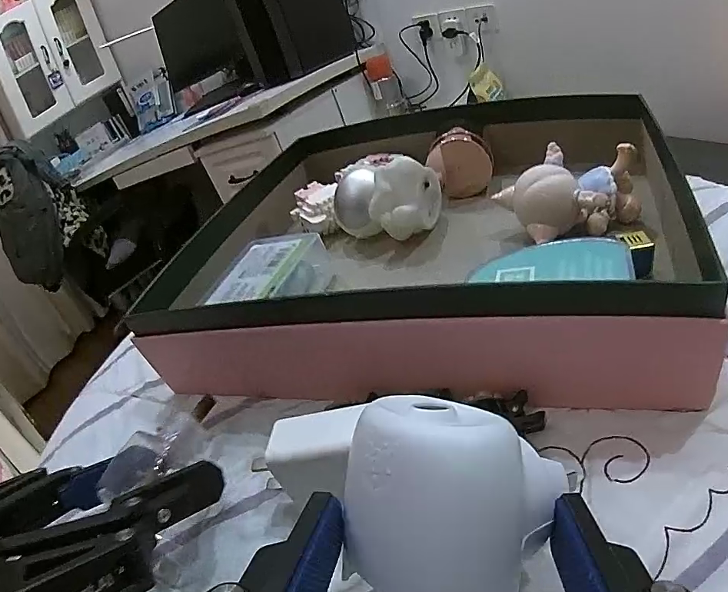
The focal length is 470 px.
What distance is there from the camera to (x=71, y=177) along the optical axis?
1810 millimetres

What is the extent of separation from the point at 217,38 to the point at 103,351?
57.35 inches

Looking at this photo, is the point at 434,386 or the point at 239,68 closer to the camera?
the point at 434,386

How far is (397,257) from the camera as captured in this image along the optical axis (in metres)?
0.29

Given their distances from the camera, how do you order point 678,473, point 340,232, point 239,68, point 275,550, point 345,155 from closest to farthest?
point 275,550 → point 678,473 → point 340,232 → point 345,155 → point 239,68

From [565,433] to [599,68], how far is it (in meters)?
1.22

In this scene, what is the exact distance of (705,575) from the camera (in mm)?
96

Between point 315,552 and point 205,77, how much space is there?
1.79 meters

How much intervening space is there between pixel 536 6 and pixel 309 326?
4.046ft

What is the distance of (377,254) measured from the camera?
0.30 metres

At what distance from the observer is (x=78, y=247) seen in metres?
1.58

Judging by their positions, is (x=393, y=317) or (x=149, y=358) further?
(x=149, y=358)

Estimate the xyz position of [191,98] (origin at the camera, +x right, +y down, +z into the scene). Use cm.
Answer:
(-75.4, -86.6, 182.4)

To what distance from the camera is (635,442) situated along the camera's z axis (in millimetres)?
145

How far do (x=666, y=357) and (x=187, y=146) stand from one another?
1.32 m

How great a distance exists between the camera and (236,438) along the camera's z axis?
21.9 centimetres

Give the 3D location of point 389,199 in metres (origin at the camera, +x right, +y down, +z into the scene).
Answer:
(0.014, -0.057, 0.278)

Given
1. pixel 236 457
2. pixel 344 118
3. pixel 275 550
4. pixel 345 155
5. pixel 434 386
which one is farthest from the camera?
pixel 344 118

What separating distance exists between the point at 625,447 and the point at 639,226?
0.15 m

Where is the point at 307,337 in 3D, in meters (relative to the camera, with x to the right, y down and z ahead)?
(-0.023, 0.017, 0.193)

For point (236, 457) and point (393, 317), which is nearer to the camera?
point (393, 317)

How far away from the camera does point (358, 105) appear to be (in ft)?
4.23

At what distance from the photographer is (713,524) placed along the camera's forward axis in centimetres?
10.7
